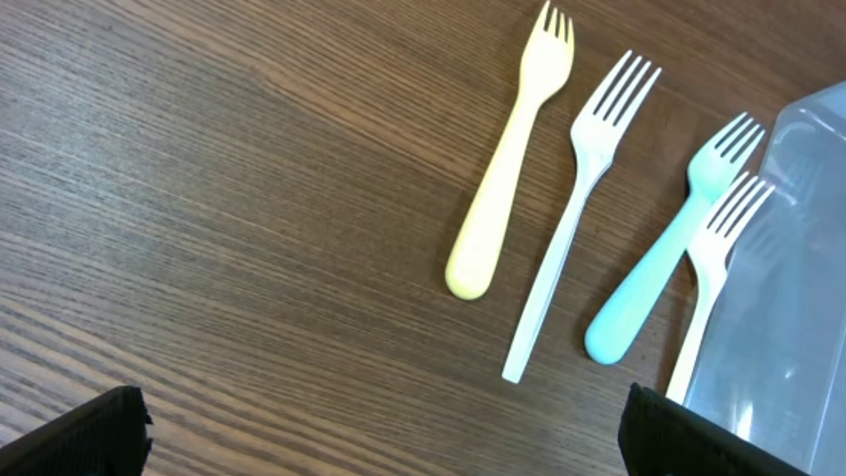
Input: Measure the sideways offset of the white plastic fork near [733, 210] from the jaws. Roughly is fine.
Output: 19 centimetres right.
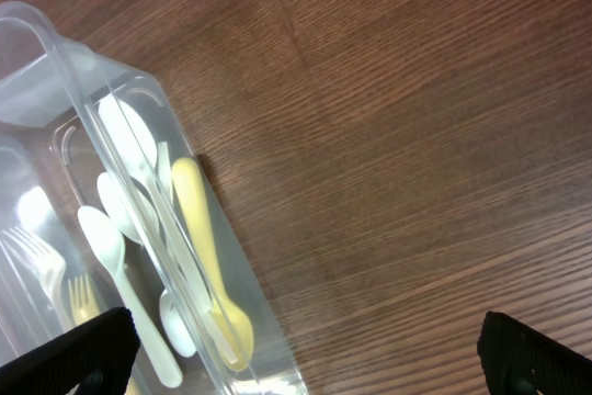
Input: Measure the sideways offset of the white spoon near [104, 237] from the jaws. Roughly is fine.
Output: 15 centimetres left.
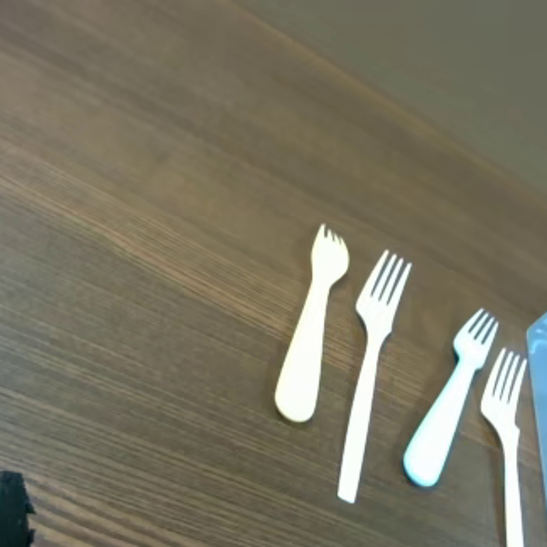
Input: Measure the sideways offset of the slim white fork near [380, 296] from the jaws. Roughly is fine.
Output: 6 centimetres right.
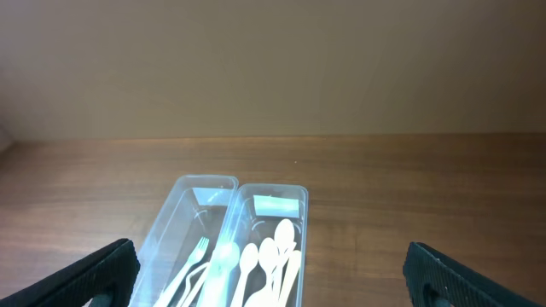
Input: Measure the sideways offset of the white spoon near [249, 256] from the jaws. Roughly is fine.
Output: 4 centimetres left.
